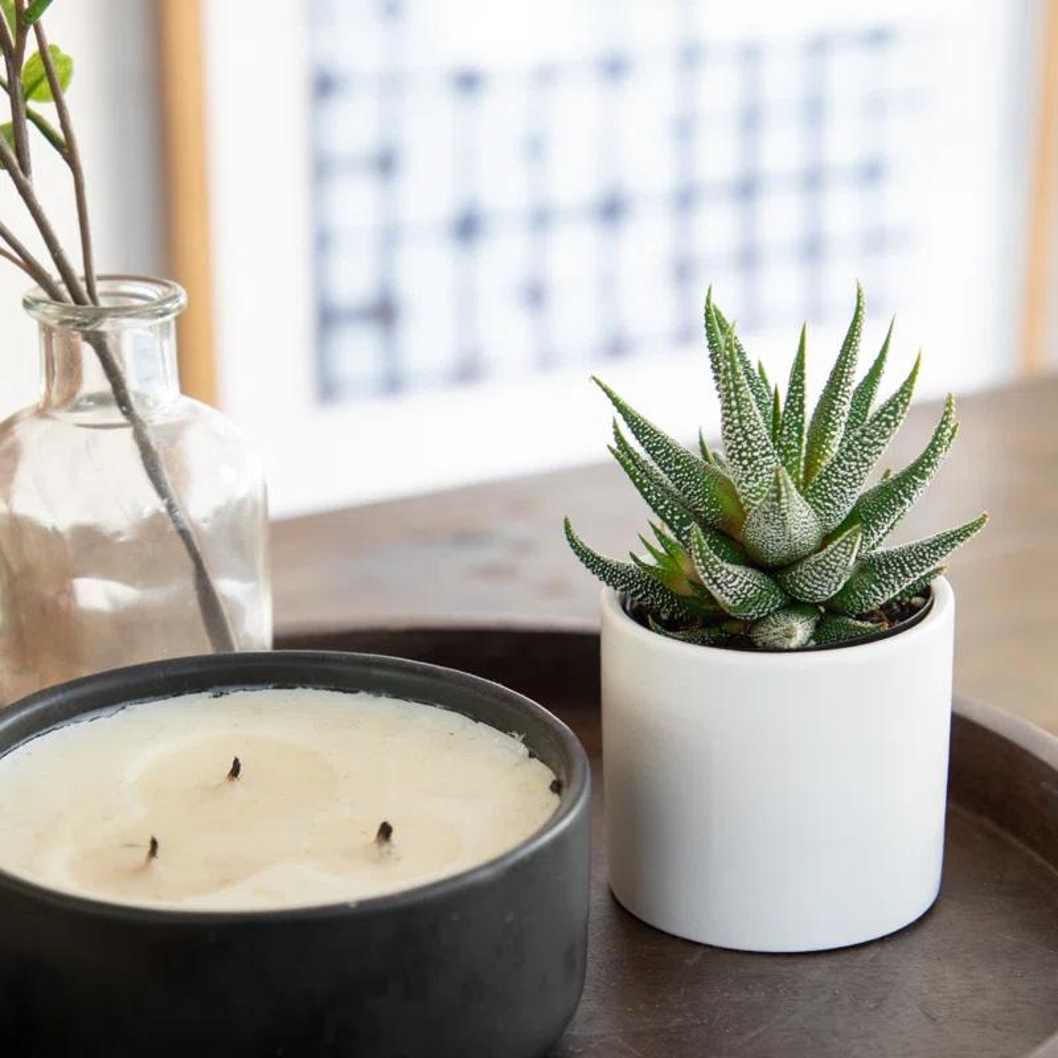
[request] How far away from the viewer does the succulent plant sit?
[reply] The succulent plant lies at roughly 609 millimetres from the camera.
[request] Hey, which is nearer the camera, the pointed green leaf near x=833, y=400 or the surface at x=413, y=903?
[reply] Between the surface at x=413, y=903 and the pointed green leaf near x=833, y=400, the nearer to the camera turns out to be the surface at x=413, y=903.
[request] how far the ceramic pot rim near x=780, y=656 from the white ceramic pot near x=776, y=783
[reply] The straight-line distance between the ceramic pot rim near x=780, y=656 and the white ceramic pot near x=776, y=783 is 30 millimetres.
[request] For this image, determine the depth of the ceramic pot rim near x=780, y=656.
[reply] Measured from the camera, the ceramic pot rim near x=780, y=656 is 612 millimetres away.
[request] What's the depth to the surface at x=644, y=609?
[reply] As far as I can tell, the surface at x=644, y=609 is 648 millimetres from the camera.
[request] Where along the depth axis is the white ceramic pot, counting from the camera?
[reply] From where the picture was taken, the white ceramic pot is about 620 millimetres away.
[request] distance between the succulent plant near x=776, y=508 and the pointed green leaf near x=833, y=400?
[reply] A straight line from the succulent plant near x=776, y=508 to the pointed green leaf near x=833, y=400 would be 38 millimetres long.
